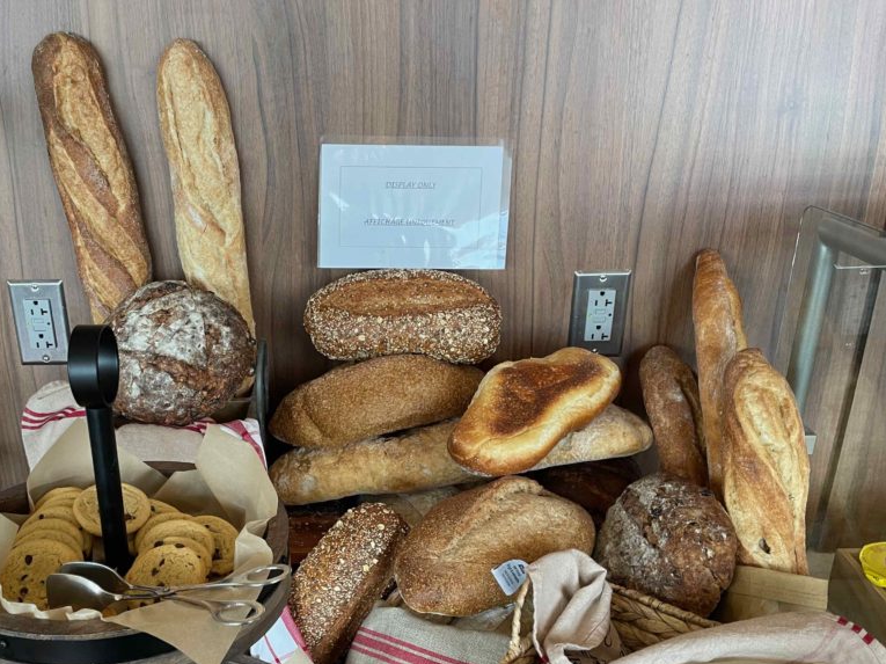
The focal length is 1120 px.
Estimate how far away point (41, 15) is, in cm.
151.7
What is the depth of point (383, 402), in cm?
154.0
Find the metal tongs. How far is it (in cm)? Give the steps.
Position in the image: (124, 591)
Edge pixels: (46, 586), (283, 579)
Size in pixels = √((283 - 46)² + (586 - 579)²) = 237 px
Actual size ≈ 20.3 cm
Depth = focal length × actual size / size in pixels = 1120 × 20.3 / 237 = 95.9 cm
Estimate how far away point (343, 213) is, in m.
1.621
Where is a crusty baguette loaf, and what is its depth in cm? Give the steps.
Position in the image: (204, 176)
Edge pixels: (180, 41), (251, 335)
Size in pixels = √((251 - 180)² + (335 - 41)²) = 302 px
Actual size ≈ 42.4 cm
Depth = focal length × actual size / size in pixels = 1120 × 42.4 / 302 = 157.2 cm
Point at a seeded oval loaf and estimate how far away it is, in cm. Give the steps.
Position in the image: (373, 400)
Edge pixels: (269, 424), (480, 377)
Size in pixels = √((480 - 269)² + (424 - 377)²) = 216 px
Actual size ≈ 30.1 cm
Depth = focal length × actual size / size in pixels = 1120 × 30.1 / 216 = 156.1 cm
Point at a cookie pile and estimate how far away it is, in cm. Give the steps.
Position in the image: (147, 539)
Edge pixels: (12, 546), (236, 537)
Size in pixels = √((236 - 12)² + (546 - 537)²) = 224 px
Actual size ≈ 20.7 cm
Depth = focal length × actual size / size in pixels = 1120 × 20.7 / 224 = 103.5 cm
